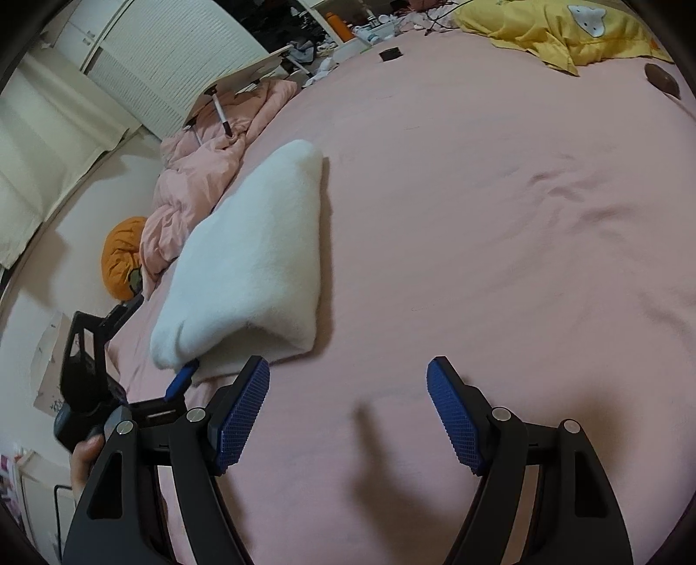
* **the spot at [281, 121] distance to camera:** 792 millimetres
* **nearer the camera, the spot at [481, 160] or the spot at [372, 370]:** the spot at [372, 370]
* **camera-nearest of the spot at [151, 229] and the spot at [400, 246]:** the spot at [400, 246]
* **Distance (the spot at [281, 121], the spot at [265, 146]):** 209 millimetres
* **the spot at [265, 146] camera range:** 684 millimetres
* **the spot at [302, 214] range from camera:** 254 millimetres
